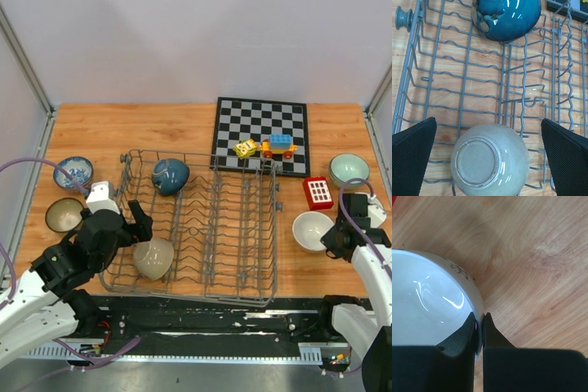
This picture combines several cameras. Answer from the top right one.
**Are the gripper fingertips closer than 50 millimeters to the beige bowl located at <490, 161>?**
No

